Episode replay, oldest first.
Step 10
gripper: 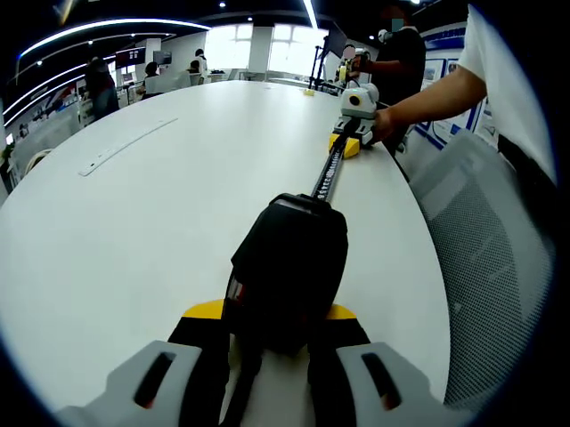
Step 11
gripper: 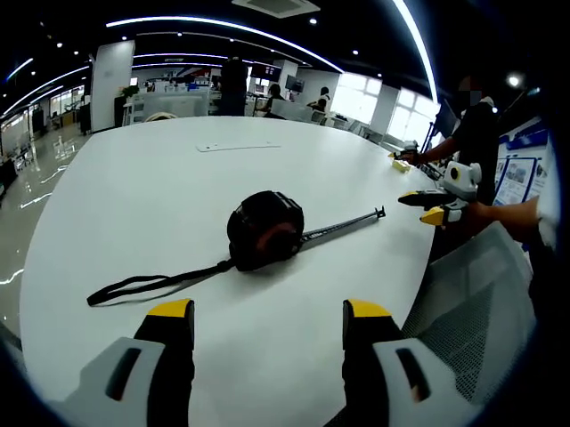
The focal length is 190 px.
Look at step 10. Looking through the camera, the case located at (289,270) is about 6 cm away.
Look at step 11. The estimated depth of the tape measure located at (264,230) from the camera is 18 cm.
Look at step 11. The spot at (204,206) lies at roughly 29 cm from the camera.
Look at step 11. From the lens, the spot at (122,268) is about 16 cm away.
